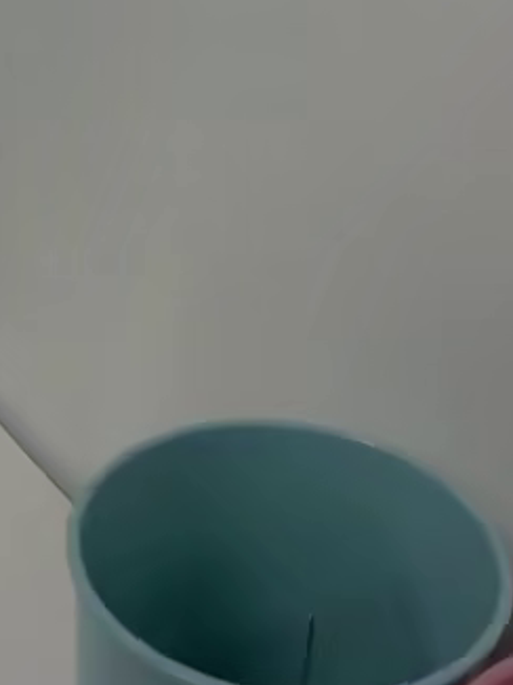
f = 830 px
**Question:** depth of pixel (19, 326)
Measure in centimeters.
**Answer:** Roughly 71.5 centimeters.

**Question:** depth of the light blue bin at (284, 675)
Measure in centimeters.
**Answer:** Roughly 41.9 centimeters.

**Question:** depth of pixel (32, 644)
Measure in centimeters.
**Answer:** Roughly 55.2 centimeters.

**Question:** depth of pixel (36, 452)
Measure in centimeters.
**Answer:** Roughly 73.4 centimeters.

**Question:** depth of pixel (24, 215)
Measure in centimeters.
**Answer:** Roughly 67.0 centimeters.

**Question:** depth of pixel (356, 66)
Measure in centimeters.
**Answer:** Roughly 36.7 centimeters.

